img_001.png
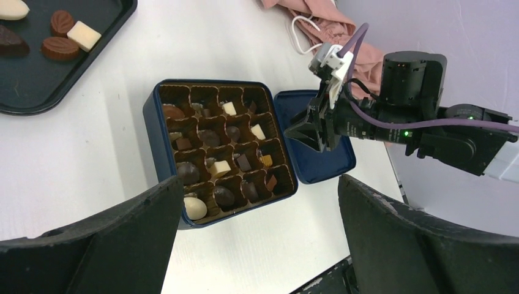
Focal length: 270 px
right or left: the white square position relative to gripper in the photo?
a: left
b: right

a

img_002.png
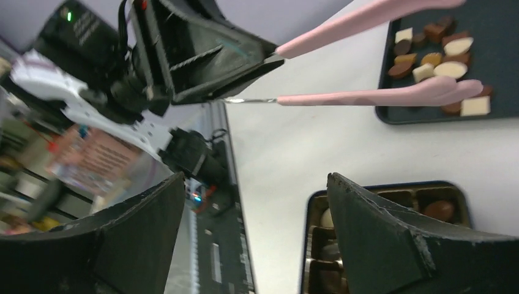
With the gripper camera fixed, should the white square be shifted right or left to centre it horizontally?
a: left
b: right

a

